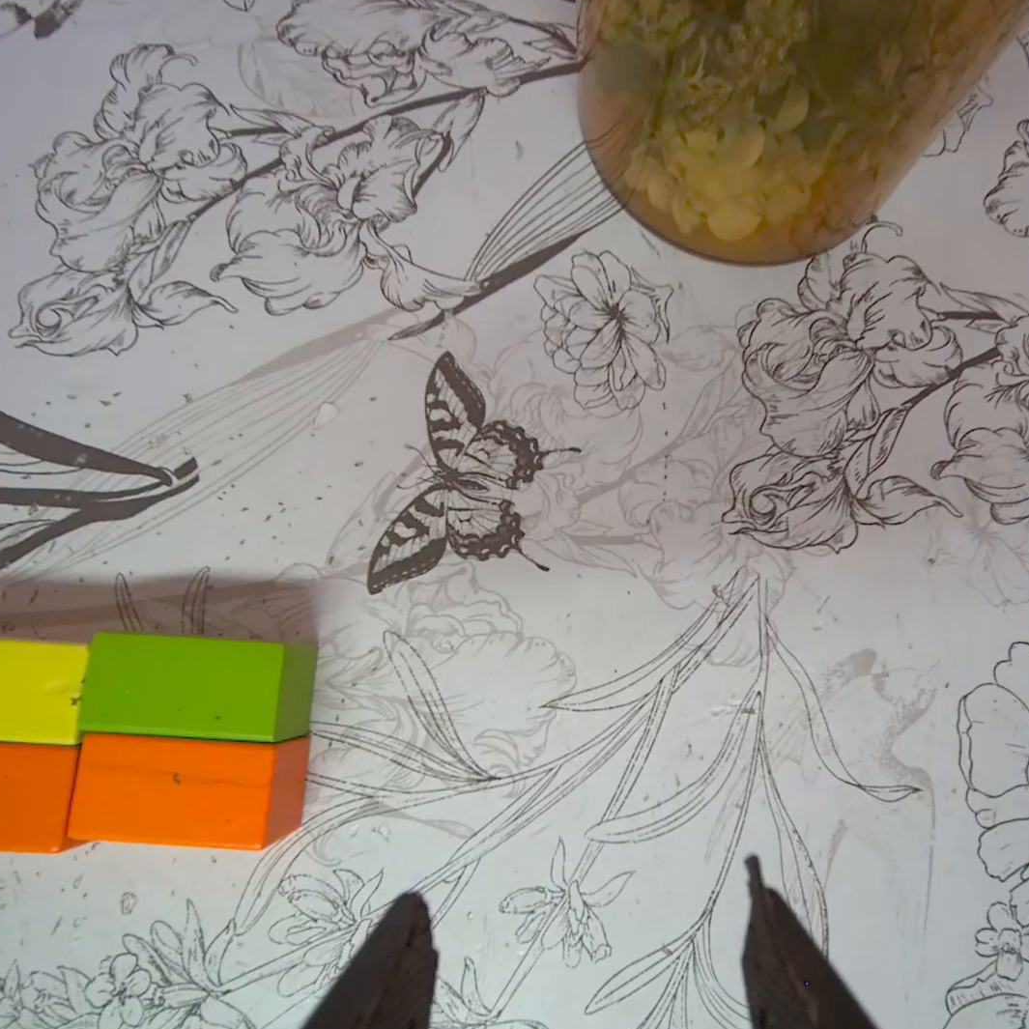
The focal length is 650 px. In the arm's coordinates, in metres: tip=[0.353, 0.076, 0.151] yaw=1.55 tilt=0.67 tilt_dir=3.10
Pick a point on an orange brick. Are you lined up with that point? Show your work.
Orange brick: pixel (161, 791)
Going straight down, the gripper lands at: (582, 799)
Offset right in the picture ≈ -0.130 m
Offset up in the picture ≈ 0.005 m
Picture right, in the arm's axes = (cos(yaw), sin(yaw)) = (cos(1.55), sin(1.55)) = (0.021, 1.000)
Picture up, in the arm's axes = (-sin(yaw), cos(yaw)) = (-1.000, 0.021)
Move = offset right × picture right + offset up × picture up = -0.130 × (0.021, 1.000) + 0.005 × (-1.000, 0.021) = (-0.008, -0.130) m
Target = tip + move = (0.353, 0.076) + (-0.008, -0.130) = (0.345, -0.054) m
Length of the move = √((-0.008)² + (-0.130)²) = 0.130 m
Lined up (within 0.02 m)? 0.130 ≥ 0.02, so no
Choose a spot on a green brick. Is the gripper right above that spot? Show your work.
Green brick: pixel (168, 686)
Going straight down, the gripper lands at: (582, 799)
Offset right in the picture ≈ -0.132 m
Offset up in the picture ≈ 0.035 m
Picture right, in the arm's axes = (cos(yaw), sin(yaw)) = (cos(1.55), sin(1.55)) = (0.021, 1.000)
Picture up, in the arm's axes = (-sin(yaw), cos(yaw)) = (-1.000, 0.021)
Move = offset right × picture right + offset up × picture up = -0.132 × (0.021, 1.000) + 0.035 × (-1.000, 0.021) = (-0.038, -0.131) m
Target = tip + move = (0.353, 0.076) + (-0.038, -0.131) = (0.315, -0.055) m
Length of the move = √((-0.038)² + (-0.131)²) = 0.136 m
Lined up (within 0.02 m)? 0.136 ≥ 0.02, so no
